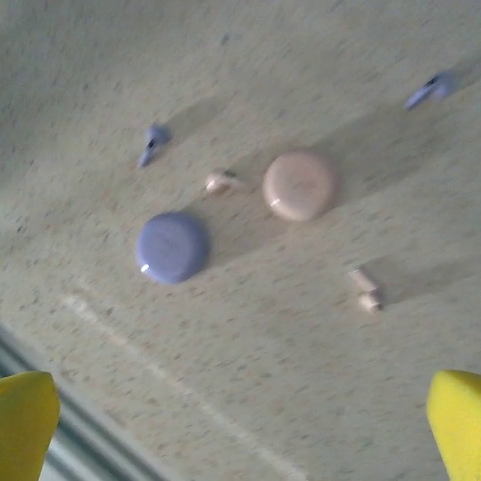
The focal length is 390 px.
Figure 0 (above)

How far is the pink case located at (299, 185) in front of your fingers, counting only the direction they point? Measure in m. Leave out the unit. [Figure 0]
0.177
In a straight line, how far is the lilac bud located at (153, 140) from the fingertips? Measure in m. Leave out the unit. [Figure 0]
0.226
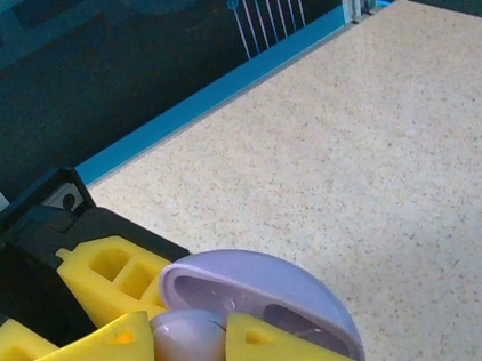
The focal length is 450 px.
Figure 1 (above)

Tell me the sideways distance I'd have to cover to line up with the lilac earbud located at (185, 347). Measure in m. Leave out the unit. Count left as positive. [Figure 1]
0.001
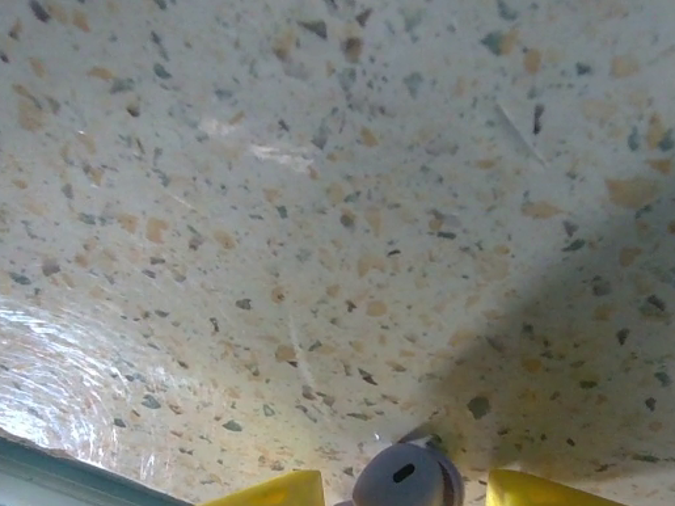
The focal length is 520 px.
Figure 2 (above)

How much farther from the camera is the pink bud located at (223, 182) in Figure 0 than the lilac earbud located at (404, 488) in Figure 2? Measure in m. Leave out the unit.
0.193
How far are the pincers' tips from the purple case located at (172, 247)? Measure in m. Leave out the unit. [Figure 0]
0.189
